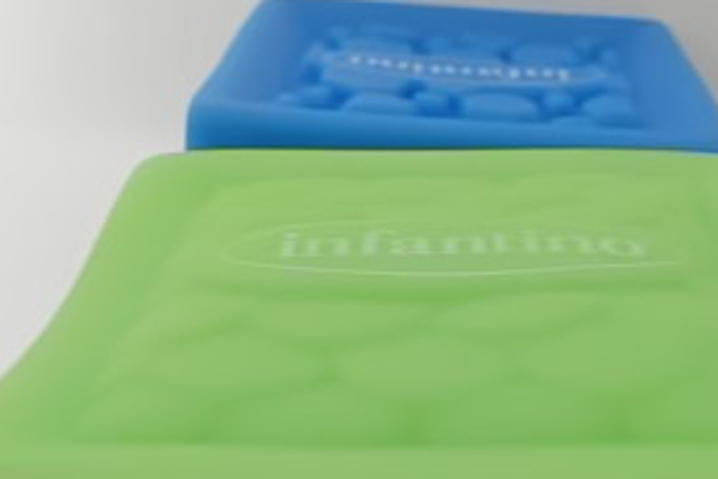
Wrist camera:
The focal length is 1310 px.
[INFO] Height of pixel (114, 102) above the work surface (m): 0.000
